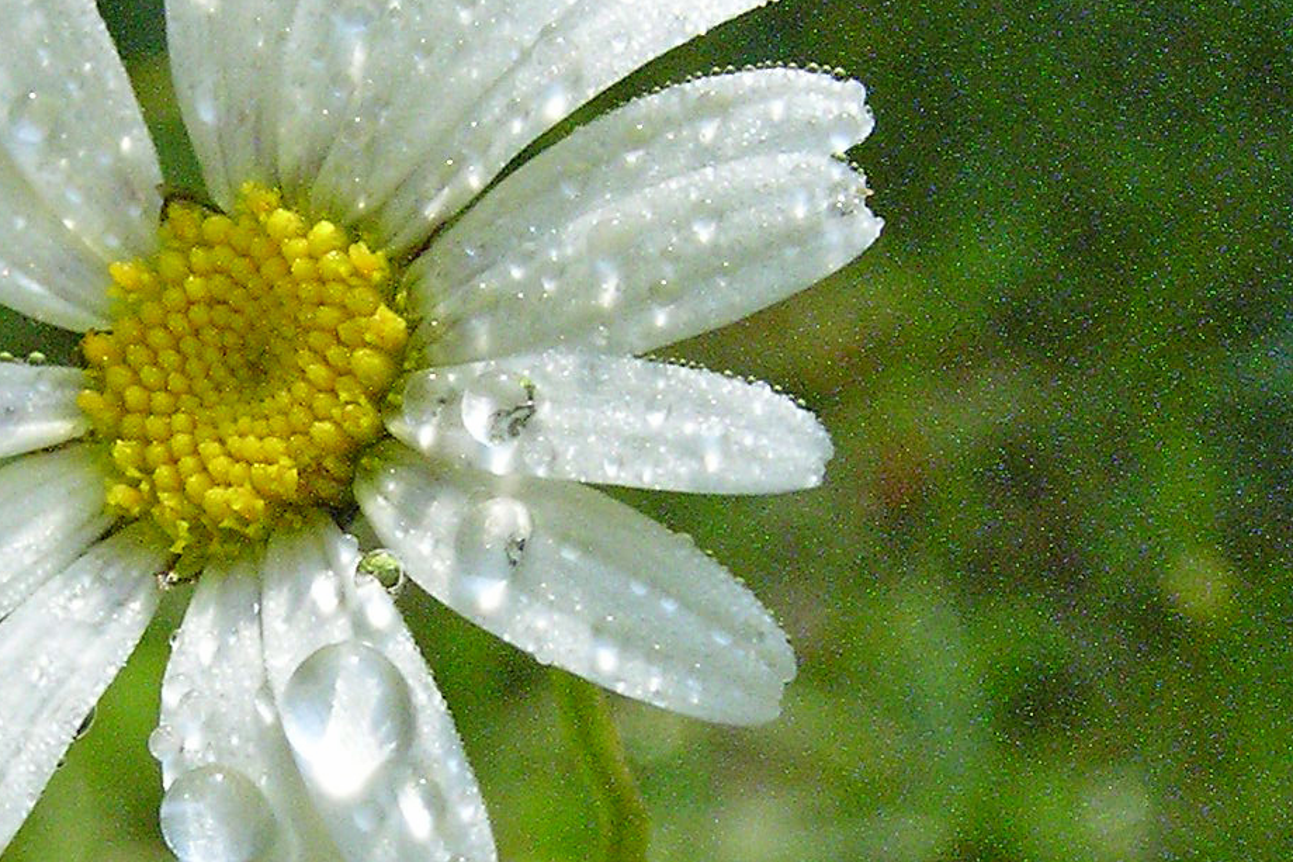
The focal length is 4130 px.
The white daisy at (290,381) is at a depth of 14.1 cm.
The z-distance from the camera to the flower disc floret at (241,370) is 14.3 cm.
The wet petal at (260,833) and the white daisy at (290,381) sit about 1.9 cm from each other.
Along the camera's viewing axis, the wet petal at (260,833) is 12.9 cm out.
